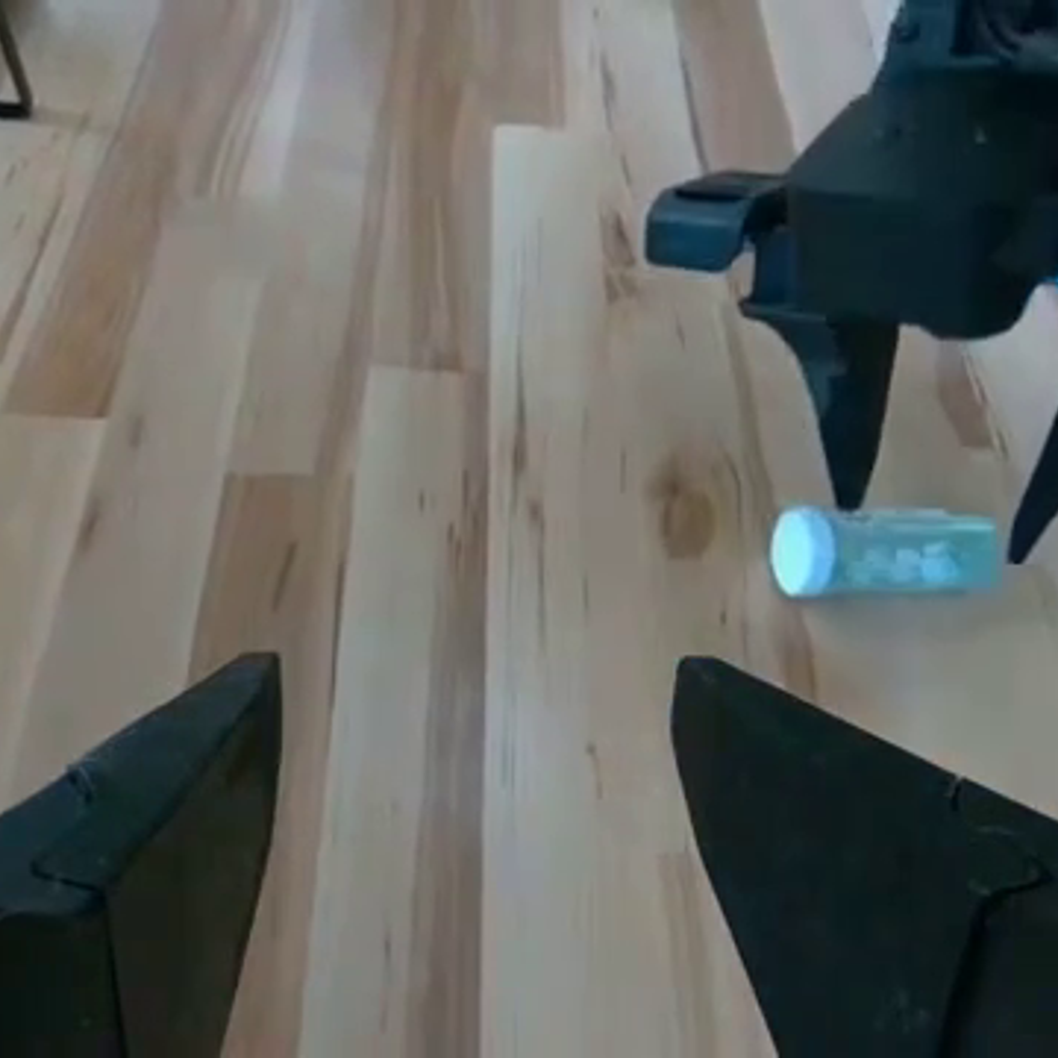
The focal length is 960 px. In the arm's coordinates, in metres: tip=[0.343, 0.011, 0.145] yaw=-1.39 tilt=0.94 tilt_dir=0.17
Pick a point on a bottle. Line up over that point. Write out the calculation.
Bottle: at (877, 553)
Where the gripper would land: (448, 955)
Error right in the picture ≈ 0.131 m
Error up in the picture ≈ 0.109 m
Picture right, in the arm's axes = (cos(yaw), sin(yaw)) = (cos(-1.39), sin(-1.39)) = (0.180, -0.984)
Picture up, in the arm's axes = (-sin(yaw), cos(yaw)) = (0.984, 0.180)
Move = error right * picture right + error up * picture up = 0.131 * (0.180, -0.984) + 0.109 * (0.984, 0.180) = (0.131, -0.109) m
Target = tip + move = (0.343, 0.011) + (0.131, -0.109) = (0.474, -0.098) m
Length of the move = sqrt(0.131^2 + (-0.109)^2) = 0.170 m
Already lined up (within 0.02 m)? 0.170 >= 0.02, so no
